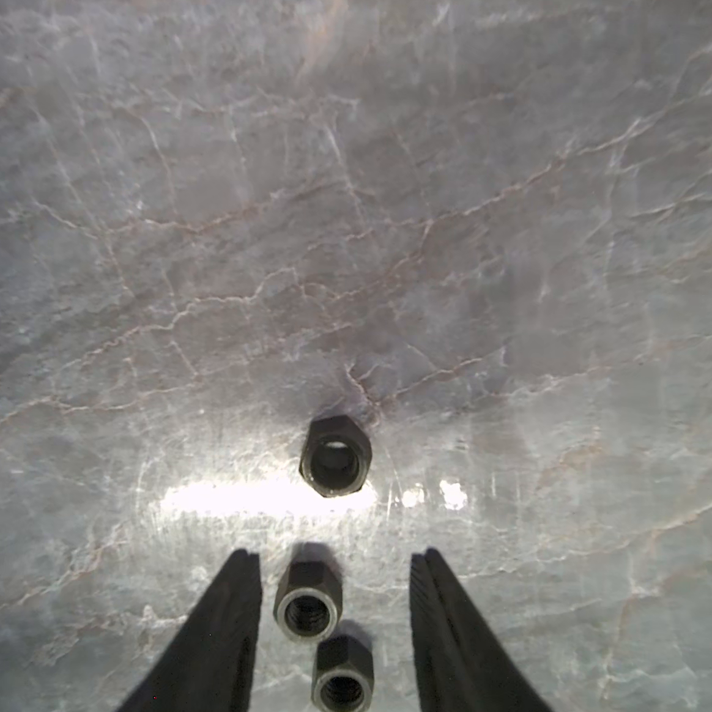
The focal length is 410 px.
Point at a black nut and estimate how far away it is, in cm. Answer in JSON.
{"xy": [309, 598], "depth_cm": 14.2}
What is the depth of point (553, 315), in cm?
12.6
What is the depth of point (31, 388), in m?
0.13
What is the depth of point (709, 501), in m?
0.14
